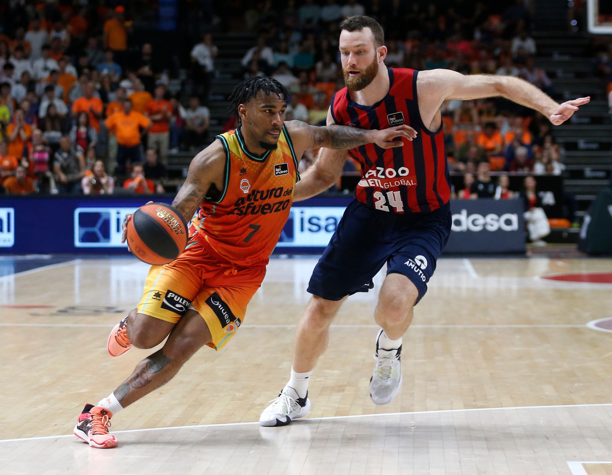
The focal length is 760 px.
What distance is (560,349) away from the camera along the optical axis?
6543 millimetres

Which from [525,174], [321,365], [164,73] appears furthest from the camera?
[164,73]

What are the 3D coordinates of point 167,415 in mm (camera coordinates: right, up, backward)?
(-863, -1109, -4715)

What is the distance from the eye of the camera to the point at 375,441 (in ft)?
13.9

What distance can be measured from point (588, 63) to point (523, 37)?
198 centimetres

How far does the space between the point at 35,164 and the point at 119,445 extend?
1196 cm

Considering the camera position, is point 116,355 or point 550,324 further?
point 550,324

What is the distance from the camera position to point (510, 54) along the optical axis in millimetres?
18703

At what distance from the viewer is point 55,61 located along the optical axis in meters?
18.0

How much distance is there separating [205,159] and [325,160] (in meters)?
1.01

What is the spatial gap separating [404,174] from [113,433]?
2.29m

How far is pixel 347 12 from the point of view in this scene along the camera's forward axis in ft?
64.4

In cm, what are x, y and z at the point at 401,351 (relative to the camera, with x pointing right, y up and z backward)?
(61, -73, -489)

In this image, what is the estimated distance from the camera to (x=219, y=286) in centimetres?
439

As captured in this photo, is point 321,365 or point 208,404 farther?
point 321,365

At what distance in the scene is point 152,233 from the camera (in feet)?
12.6

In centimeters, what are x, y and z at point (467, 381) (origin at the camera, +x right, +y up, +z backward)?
(118, -105, -554)

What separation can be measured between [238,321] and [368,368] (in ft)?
6.17

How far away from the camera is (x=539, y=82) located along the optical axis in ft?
58.3

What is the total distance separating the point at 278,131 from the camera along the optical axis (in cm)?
432

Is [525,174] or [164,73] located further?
[164,73]

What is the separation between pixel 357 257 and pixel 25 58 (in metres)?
16.0

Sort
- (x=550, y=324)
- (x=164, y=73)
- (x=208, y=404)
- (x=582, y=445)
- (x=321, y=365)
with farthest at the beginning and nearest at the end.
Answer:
1. (x=164, y=73)
2. (x=550, y=324)
3. (x=321, y=365)
4. (x=208, y=404)
5. (x=582, y=445)
